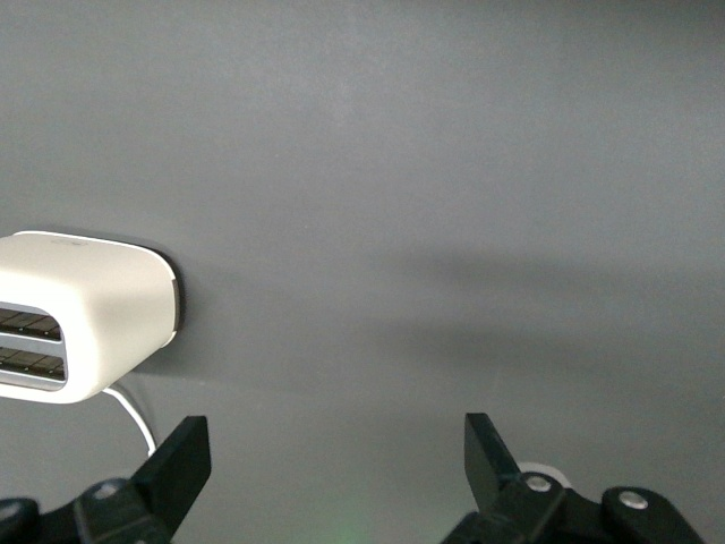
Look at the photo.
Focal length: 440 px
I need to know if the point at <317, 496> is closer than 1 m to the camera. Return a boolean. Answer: True
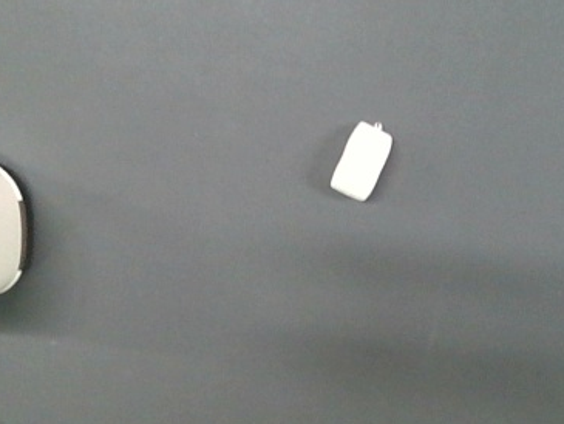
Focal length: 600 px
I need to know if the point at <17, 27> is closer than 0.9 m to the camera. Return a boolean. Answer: True
